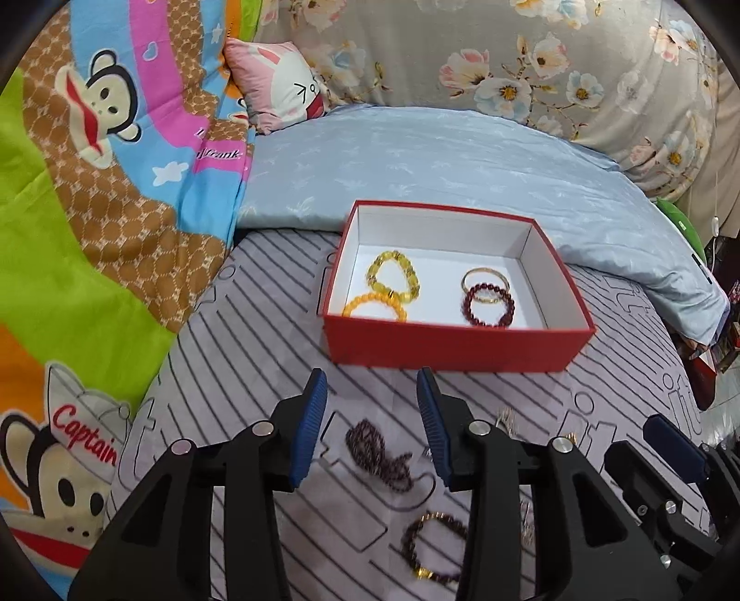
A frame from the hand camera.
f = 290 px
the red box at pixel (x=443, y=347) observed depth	8.3 in
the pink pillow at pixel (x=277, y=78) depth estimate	24.1 in
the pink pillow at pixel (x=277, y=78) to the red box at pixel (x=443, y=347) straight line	33.8 in
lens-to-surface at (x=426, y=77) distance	30.8 in
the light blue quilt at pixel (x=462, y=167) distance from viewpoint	19.9 in
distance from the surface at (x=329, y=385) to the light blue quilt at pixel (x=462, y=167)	19.2 in
